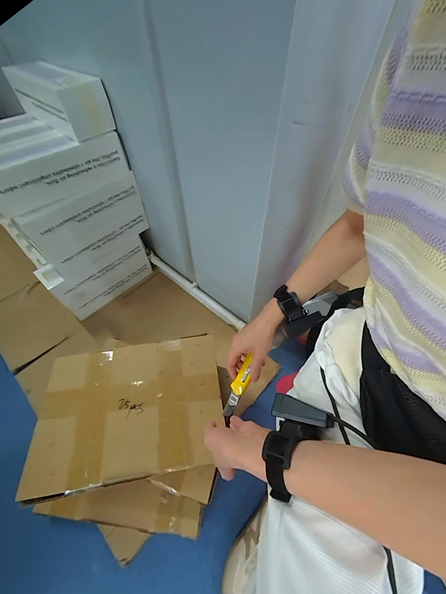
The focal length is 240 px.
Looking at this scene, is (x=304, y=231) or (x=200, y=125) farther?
(x=200, y=125)

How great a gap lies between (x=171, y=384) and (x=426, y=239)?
1.543 ft

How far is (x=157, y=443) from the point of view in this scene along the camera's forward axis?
0.43 m

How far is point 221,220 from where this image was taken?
2.534 feet

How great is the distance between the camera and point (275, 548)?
22.3 cm

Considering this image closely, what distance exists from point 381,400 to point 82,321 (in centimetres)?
88.9

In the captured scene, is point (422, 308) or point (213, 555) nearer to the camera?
point (422, 308)

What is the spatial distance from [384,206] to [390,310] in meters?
0.09

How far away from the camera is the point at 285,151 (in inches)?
13.92

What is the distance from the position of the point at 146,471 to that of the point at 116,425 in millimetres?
102

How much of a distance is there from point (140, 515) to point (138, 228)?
788mm

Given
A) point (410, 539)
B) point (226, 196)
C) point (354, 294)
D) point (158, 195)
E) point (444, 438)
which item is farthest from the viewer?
point (158, 195)

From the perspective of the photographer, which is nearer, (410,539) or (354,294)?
(410,539)

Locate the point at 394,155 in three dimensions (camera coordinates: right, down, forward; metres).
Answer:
(0.124, -0.103, 0.173)

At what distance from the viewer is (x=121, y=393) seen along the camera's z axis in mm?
486

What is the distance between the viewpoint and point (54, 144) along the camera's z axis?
576 mm

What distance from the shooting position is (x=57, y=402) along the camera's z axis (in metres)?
0.48

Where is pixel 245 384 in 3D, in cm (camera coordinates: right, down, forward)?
(4.4, 17.3, 46.5)

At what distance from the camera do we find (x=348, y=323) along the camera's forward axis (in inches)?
13.75

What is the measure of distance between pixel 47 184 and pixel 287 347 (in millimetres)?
782

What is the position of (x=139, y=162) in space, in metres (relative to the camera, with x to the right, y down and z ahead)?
(-0.262, -0.421, 0.742)

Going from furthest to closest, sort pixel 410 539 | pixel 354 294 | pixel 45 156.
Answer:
pixel 45 156
pixel 354 294
pixel 410 539

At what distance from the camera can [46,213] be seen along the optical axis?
59.1cm
